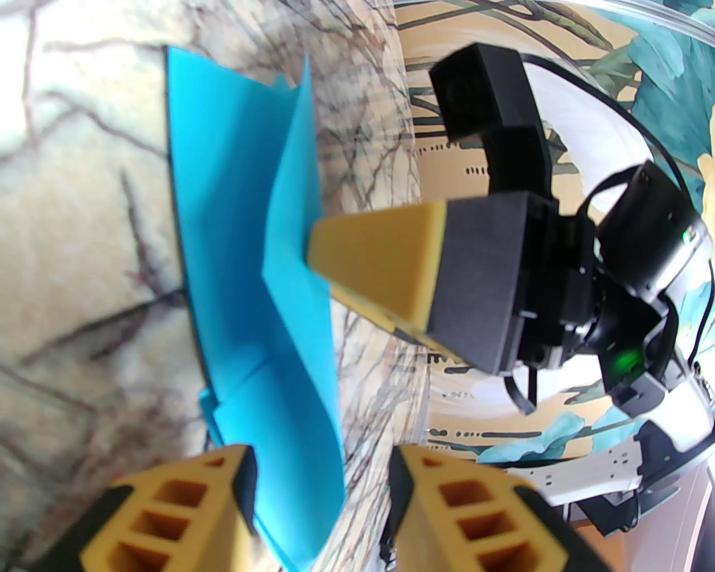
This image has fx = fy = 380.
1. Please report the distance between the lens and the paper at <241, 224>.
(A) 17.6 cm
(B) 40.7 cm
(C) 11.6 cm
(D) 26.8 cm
(C) 11.6 cm
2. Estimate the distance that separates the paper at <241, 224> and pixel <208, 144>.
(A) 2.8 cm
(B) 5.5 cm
(A) 2.8 cm
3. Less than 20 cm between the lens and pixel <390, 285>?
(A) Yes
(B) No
(A) Yes
